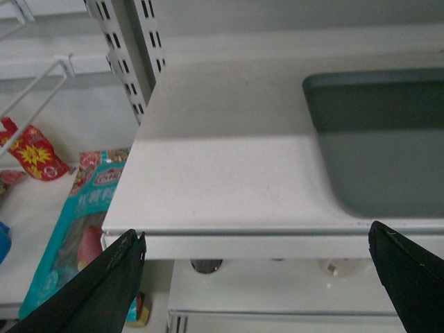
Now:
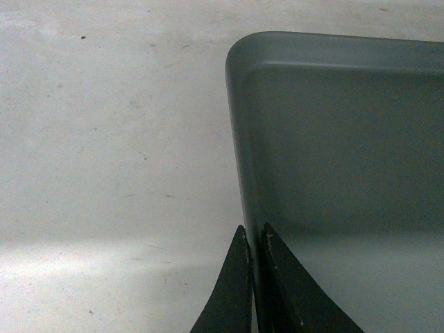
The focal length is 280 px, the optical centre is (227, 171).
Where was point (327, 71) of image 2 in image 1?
[344, 86]
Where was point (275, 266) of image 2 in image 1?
on the gripper
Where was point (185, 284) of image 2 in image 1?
[298, 142]
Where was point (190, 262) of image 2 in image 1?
[298, 138]
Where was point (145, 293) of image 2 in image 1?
[287, 144]
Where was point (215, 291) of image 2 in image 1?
on the gripper
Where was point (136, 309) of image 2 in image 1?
[285, 147]
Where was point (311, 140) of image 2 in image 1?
[336, 107]
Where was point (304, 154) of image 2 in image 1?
[334, 111]
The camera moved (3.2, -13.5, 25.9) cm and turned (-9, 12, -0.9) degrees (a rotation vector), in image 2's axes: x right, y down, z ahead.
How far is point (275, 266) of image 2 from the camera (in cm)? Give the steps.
Same point in image 1: it moves with the camera, so can't triangulate
Depth ~ 7.6 cm
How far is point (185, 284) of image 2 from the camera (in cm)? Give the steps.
Same point in image 1: (298, 142)
Lens distortion: small
Corrected for the turn = (298, 142) rotated by (9, -12, 0.9) degrees = (240, 99)
Parallax in y = 99 - 284 = -185 px
Pixels from centre = 99 - 171 = -72 px
Depth = (focal length * move down - pixels from centre * move ahead) / parallax = (280 * (-13.5) - (-72) * 25.9) / (-185) = (-3780 - (-1864.8)) / (-185) = -1915.2 / (-185) = 10.4 cm
